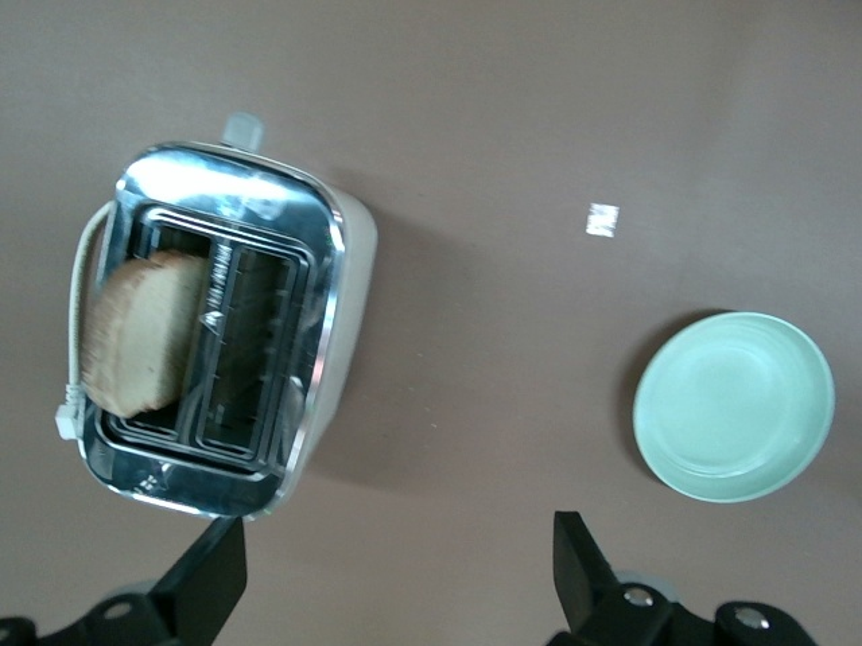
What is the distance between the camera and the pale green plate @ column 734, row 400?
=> 531 mm
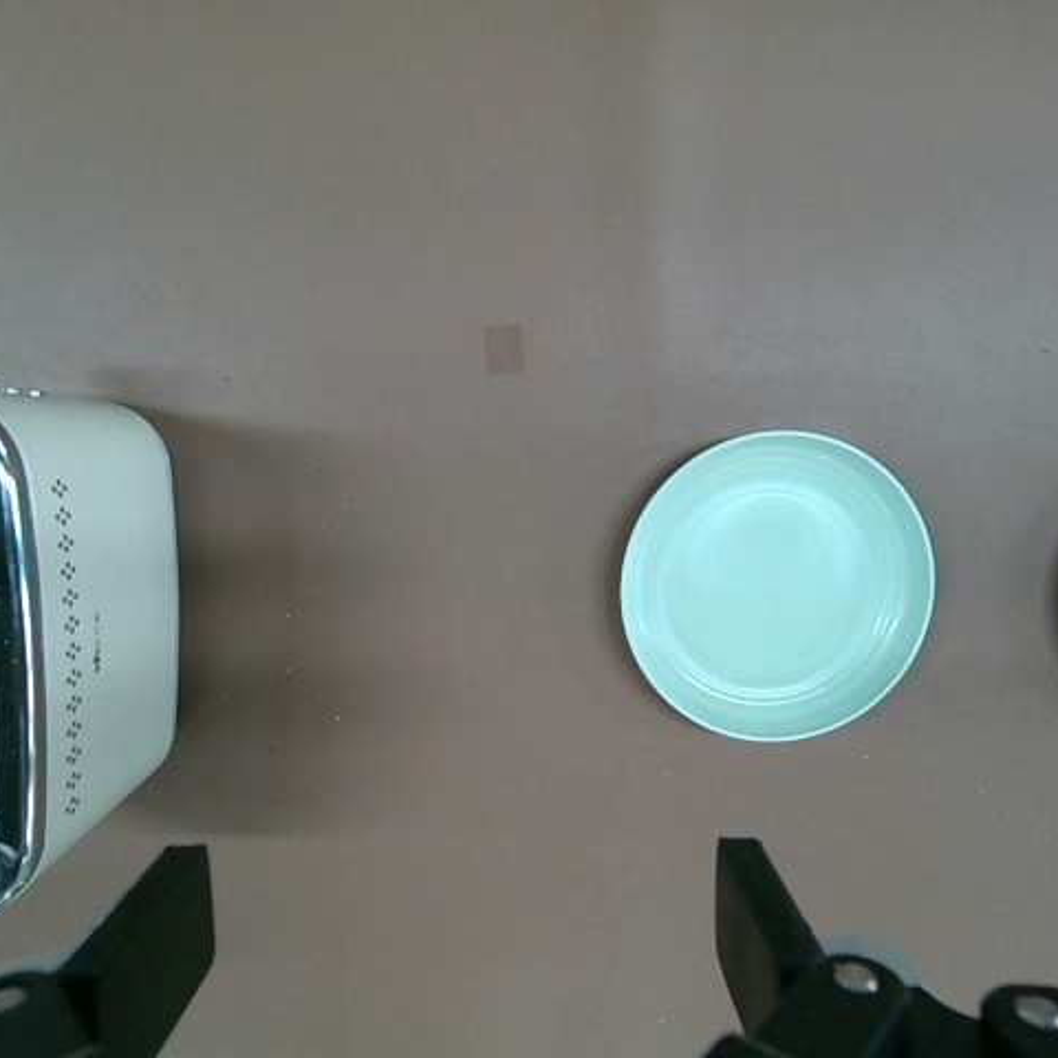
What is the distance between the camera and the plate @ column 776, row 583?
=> 552 mm
